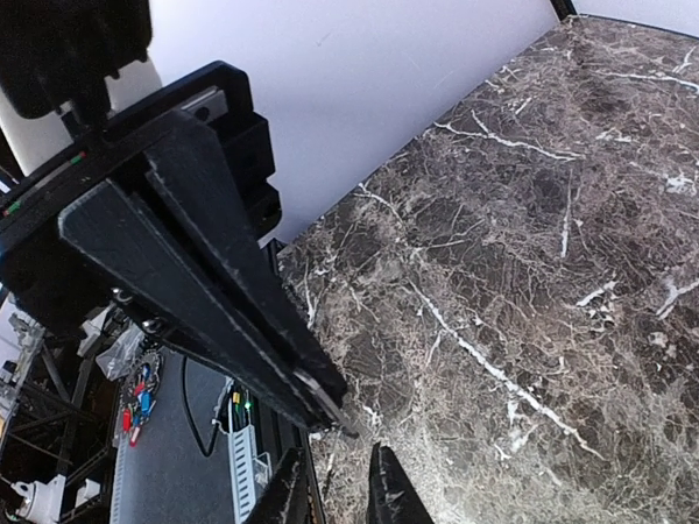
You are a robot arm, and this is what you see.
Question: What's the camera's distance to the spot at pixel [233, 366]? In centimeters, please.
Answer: 8.4 centimeters.

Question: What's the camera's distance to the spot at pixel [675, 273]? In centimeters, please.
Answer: 25.2 centimeters.

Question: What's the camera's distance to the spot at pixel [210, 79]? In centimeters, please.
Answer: 11.5 centimeters.

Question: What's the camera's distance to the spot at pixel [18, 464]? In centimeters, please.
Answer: 195.4 centimeters.

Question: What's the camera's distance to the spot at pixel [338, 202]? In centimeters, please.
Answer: 66.4 centimeters.

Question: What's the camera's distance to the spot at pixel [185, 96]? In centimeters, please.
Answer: 11.2 centimeters.

